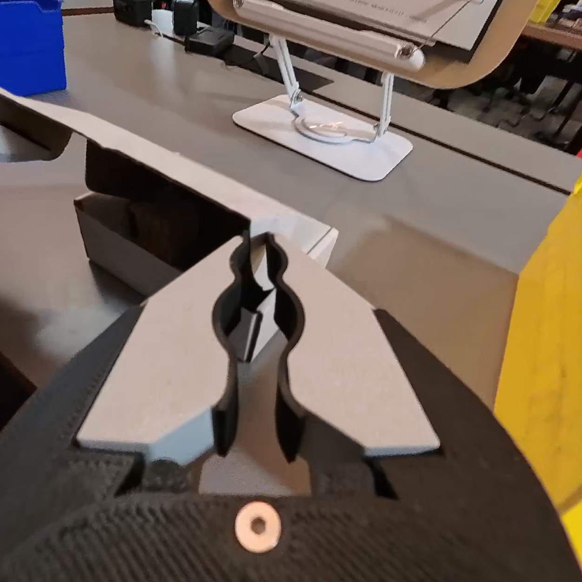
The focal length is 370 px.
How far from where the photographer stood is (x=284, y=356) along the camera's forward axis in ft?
0.270

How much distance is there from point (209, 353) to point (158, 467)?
26mm

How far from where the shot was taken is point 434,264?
36.2cm

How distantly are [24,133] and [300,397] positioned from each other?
0.699 ft

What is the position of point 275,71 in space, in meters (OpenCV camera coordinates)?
(-0.032, -0.411, 0.675)

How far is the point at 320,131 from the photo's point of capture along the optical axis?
0.498 metres

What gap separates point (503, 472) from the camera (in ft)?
0.214

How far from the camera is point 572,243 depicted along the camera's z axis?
25.9cm

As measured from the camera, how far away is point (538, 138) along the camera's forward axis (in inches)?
114.33

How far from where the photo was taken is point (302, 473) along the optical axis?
0.685 feet

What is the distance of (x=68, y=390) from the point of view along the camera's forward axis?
71 mm

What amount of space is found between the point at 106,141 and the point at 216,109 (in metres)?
0.394

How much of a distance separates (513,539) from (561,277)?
0.794ft

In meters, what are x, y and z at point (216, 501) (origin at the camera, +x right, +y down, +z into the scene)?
(-0.011, 0.029, 0.054)

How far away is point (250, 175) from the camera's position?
408mm

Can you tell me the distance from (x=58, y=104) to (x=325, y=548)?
55.9 cm

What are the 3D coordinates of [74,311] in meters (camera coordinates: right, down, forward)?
(-0.148, 0.013, 0.244)

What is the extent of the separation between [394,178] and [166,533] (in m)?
0.474
